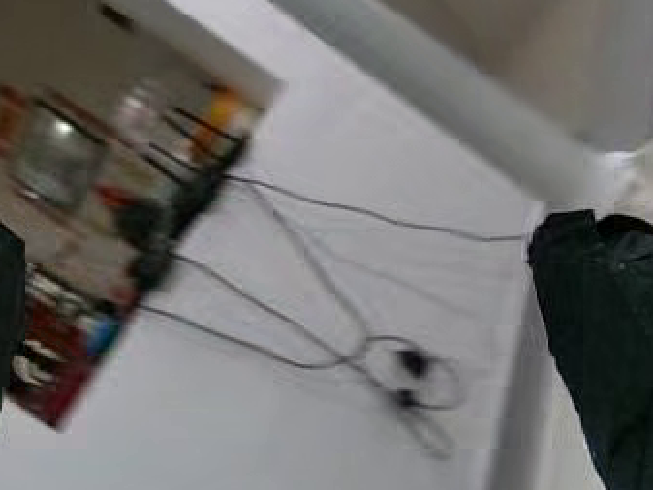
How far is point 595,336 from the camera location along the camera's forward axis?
0.092 meters

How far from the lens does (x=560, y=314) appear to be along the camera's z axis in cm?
10.0

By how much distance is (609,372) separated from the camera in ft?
0.292

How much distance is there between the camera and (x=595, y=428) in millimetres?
91
